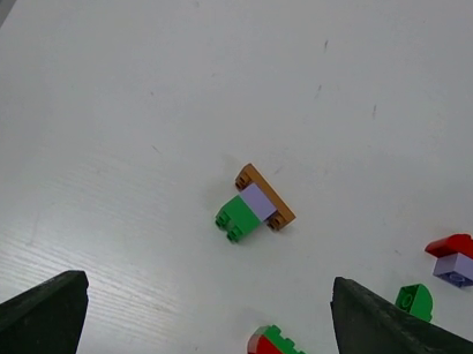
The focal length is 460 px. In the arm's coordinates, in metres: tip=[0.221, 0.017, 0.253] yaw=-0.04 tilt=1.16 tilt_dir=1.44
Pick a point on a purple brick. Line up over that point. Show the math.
Purple brick: at (252, 195)
Where the gripper would land: (155, 328)
Offset right in the image: about 0.075 m
Offset up in the image: about 0.113 m
Image right, in the arm's axes = (cos(yaw), sin(yaw)) = (cos(-0.04), sin(-0.04)) = (0.999, -0.040)
Image up, in the arm's axes = (-sin(yaw), cos(yaw)) = (0.040, 0.999)
Move = offset right * image right + offset up * image up = 0.075 * (0.999, -0.040) + 0.113 * (0.040, 0.999) = (0.079, 0.110) m
Goal = tip + move = (0.221, 0.017) + (0.079, 0.110) = (0.300, 0.127) m
Distance to move = sqrt(0.079^2 + 0.110^2) = 0.135 m
Lined up already (within 0.02 m)? 0.135 >= 0.02, so no
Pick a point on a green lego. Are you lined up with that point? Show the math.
Green lego: at (237, 219)
Where the gripper would land: (155, 328)
Offset right in the image: about 0.061 m
Offset up in the image: about 0.091 m
Image right, in the arm's axes = (cos(yaw), sin(yaw)) = (cos(-0.04), sin(-0.04)) = (0.999, -0.040)
Image up, in the arm's axes = (-sin(yaw), cos(yaw)) = (0.040, 0.999)
Move = offset right * image right + offset up * image up = 0.061 * (0.999, -0.040) + 0.091 * (0.040, 0.999) = (0.065, 0.088) m
Goal = tip + move = (0.221, 0.017) + (0.065, 0.088) = (0.286, 0.105) m
Distance to move = sqrt(0.065^2 + 0.088^2) = 0.109 m
Lined up (within 0.02 m)? 0.109 >= 0.02, so no
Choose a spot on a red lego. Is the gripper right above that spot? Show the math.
Red lego: at (451, 245)
Where the gripper would land: (155, 328)
Offset right in the image: about 0.269 m
Offset up in the image: about 0.082 m
Image right, in the arm's axes = (cos(yaw), sin(yaw)) = (cos(-0.04), sin(-0.04)) = (0.999, -0.040)
Image up, in the arm's axes = (-sin(yaw), cos(yaw)) = (0.040, 0.999)
Move = offset right * image right + offset up * image up = 0.269 * (0.999, -0.040) + 0.082 * (0.040, 0.999) = (0.272, 0.071) m
Goal = tip + move = (0.221, 0.017) + (0.272, 0.071) = (0.493, 0.088) m
Distance to move = sqrt(0.272^2 + 0.071^2) = 0.281 m
Lined up (within 0.02 m)? 0.281 >= 0.02, so no
